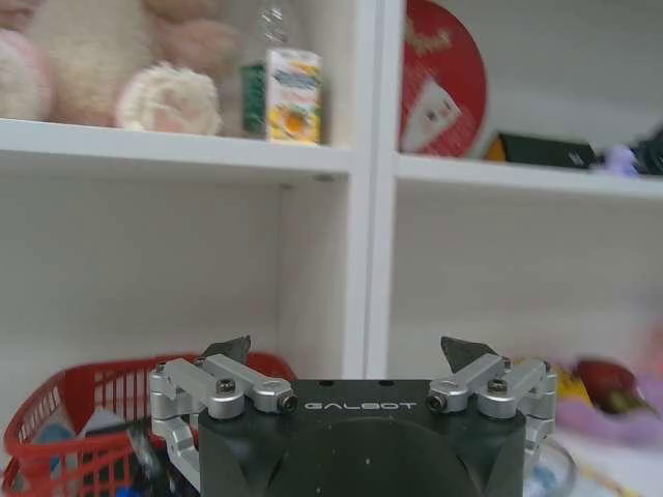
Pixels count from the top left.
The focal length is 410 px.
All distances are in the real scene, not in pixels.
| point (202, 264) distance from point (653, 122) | 32 in |
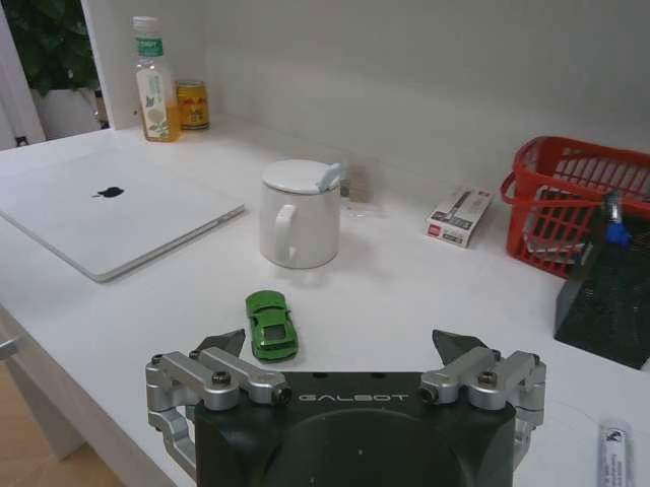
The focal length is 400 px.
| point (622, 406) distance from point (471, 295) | 6 in |
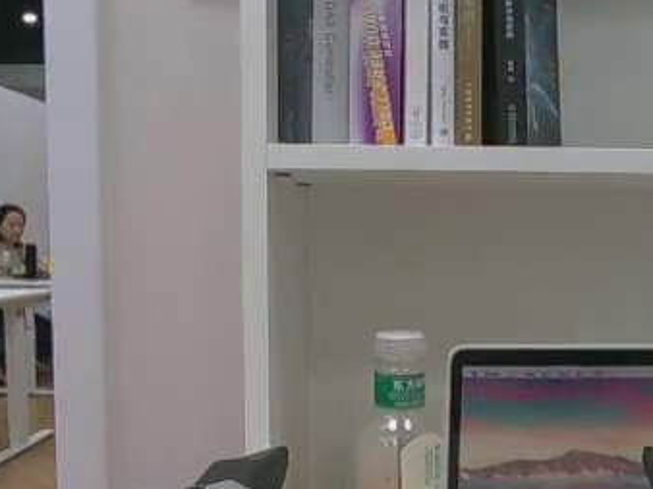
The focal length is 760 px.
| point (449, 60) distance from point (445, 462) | 12 in |
